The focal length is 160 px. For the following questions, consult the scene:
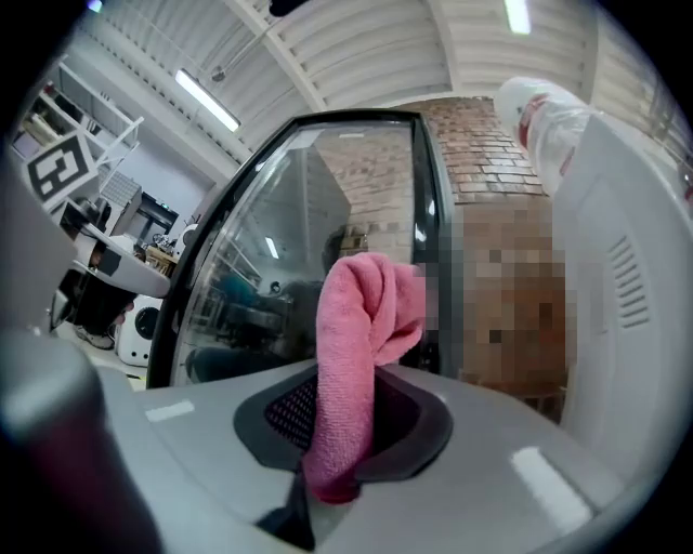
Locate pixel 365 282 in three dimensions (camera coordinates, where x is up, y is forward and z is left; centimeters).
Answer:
(-0.4, 9.8, -1.0)

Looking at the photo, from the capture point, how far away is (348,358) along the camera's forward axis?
76 millimetres

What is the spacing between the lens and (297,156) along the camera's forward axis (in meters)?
0.308

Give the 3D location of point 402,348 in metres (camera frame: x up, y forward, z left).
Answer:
(-0.047, 0.098, -0.035)

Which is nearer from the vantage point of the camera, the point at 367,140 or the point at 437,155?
the point at 437,155

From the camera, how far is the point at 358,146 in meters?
0.290

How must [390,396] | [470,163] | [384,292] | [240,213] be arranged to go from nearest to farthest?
1. [390,396]
2. [384,292]
3. [240,213]
4. [470,163]

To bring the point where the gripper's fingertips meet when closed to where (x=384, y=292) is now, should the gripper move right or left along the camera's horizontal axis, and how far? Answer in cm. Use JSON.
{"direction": "right", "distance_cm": 2.9}

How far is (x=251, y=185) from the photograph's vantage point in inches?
10.58

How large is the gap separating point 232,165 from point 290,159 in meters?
3.359

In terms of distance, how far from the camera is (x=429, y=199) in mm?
186

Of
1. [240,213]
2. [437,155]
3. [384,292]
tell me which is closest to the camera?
[384,292]

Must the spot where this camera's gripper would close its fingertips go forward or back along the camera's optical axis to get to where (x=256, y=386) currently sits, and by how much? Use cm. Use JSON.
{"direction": "back", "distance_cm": 5.1}

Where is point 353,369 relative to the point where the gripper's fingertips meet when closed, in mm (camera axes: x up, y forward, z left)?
(8, -33, -10)

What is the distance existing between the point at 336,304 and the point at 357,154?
0.324 m

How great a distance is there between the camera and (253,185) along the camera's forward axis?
0.889ft

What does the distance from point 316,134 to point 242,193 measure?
25.1 centimetres

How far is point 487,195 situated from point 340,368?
2.400ft

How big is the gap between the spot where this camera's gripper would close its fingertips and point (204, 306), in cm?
23.2

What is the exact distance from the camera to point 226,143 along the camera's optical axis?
1.897 metres

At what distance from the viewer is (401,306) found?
0.105 metres

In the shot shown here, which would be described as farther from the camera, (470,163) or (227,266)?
(470,163)

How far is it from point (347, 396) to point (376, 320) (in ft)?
0.146

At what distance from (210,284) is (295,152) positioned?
0.331 m

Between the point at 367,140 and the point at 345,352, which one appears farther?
the point at 367,140

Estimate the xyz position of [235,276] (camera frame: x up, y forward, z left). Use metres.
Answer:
(0.001, 0.218, 0.170)

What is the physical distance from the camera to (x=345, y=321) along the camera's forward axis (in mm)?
86
